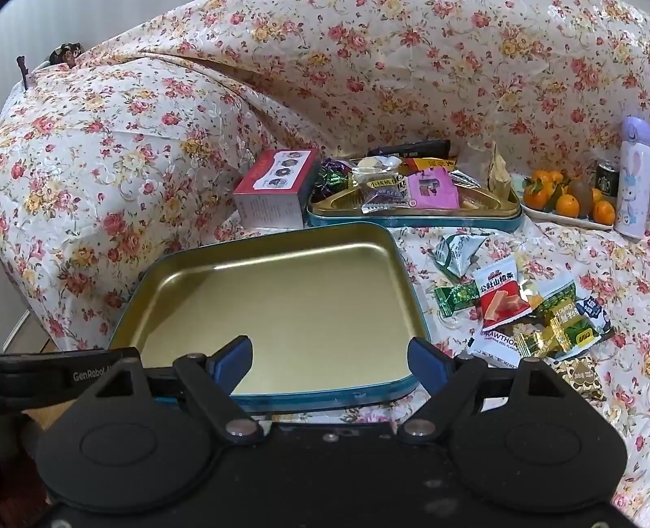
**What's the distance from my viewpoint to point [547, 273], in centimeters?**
29.4

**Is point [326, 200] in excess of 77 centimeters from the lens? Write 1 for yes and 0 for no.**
0

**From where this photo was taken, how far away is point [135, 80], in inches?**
13.1

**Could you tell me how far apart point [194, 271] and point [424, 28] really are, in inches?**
18.7

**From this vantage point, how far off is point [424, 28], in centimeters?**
31.9

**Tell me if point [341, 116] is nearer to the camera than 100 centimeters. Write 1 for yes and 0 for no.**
1

